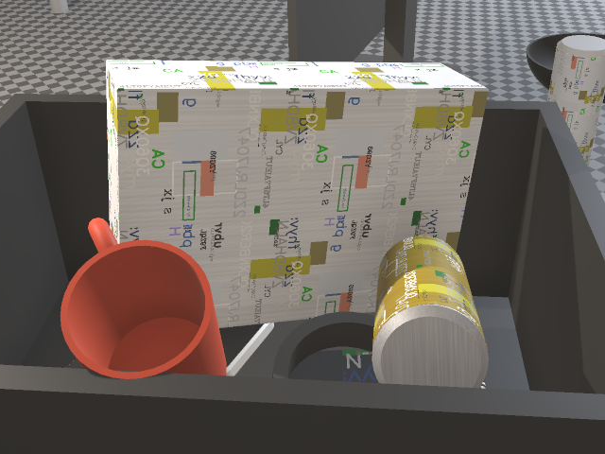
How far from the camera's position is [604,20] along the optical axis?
1203 mm

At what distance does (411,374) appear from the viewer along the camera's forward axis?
345 millimetres

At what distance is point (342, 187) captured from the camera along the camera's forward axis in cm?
44.7

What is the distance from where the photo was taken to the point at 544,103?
20.96 inches

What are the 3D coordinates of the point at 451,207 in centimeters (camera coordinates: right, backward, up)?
(9.5, -48.0, 1.2)

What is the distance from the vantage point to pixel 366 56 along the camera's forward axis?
106.3 cm

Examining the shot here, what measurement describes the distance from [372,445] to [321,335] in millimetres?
146

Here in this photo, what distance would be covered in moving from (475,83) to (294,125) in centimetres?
12.0

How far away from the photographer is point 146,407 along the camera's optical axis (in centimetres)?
30.6

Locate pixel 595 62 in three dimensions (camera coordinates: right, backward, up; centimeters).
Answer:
(28.0, -72.0, 15.7)

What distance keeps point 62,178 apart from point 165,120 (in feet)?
0.746

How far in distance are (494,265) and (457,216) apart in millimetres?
133

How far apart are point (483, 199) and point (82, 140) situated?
30.7 centimetres

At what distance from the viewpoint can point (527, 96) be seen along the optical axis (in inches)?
37.83

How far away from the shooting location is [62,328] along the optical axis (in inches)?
12.66

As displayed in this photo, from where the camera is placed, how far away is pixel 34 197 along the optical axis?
57.5cm

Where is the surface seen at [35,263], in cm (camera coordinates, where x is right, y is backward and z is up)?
(-20.7, -58.0, -2.8)
